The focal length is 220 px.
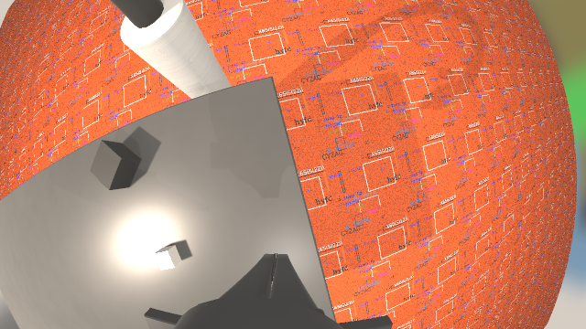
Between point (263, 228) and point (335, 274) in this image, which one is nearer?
point (263, 228)

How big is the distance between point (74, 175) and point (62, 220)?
0.079 metres

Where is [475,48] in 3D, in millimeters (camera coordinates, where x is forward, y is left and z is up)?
(1101, -1389, 881)

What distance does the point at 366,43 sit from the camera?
103.2 centimetres

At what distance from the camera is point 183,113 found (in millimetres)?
200

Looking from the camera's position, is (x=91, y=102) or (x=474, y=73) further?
(x=474, y=73)

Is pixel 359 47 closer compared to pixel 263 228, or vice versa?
pixel 263 228

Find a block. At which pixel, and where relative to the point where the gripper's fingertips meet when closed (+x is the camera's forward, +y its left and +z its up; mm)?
(114, 164), offset (23, 156, 61)

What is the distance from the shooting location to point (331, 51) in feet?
3.338

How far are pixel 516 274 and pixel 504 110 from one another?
1.579m

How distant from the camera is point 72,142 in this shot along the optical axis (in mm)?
903

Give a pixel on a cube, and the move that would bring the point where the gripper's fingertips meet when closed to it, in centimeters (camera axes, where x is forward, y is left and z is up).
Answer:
[168, 257], offset (4.2, 11.1, -3.0)

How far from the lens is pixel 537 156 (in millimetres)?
1156

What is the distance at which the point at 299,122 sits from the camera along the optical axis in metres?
1.002

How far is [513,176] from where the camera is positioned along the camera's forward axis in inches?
43.90

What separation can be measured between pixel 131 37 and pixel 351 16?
121.5 cm

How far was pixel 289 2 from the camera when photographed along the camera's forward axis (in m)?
1.006

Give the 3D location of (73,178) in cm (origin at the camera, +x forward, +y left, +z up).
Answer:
(18.7, 28.9, -1.9)

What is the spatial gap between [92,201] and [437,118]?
4.640ft
